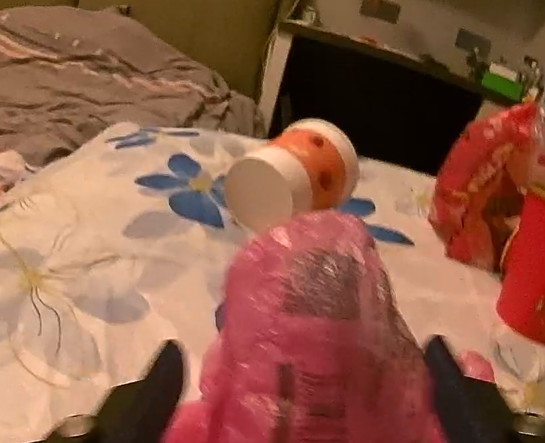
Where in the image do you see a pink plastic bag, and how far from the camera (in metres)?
[316,387], 0.080 metres

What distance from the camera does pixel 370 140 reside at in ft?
5.001

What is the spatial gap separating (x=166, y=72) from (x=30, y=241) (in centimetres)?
118.2

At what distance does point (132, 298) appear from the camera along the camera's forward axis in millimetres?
184

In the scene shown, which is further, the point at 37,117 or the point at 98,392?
the point at 37,117

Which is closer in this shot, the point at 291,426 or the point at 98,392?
the point at 291,426

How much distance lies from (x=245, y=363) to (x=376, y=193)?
1.017ft

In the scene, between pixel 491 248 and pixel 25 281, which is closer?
pixel 25 281

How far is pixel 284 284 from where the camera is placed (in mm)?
91

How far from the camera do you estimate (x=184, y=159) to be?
1.138ft

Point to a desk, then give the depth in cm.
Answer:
[376, 85], 141.8 cm

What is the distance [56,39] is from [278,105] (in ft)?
2.782

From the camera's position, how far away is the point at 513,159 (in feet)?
0.808

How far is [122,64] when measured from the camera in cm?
123.6

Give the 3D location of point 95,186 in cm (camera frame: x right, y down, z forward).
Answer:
(-12.6, -2.6, 27.2)

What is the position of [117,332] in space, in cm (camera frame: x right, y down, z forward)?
(-6.8, 4.7, 16.4)

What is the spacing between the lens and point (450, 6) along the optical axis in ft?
4.994

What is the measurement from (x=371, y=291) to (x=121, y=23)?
1.532m

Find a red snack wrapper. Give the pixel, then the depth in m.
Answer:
[497, 179], 0.258 m

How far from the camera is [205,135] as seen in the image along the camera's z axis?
42.2 centimetres
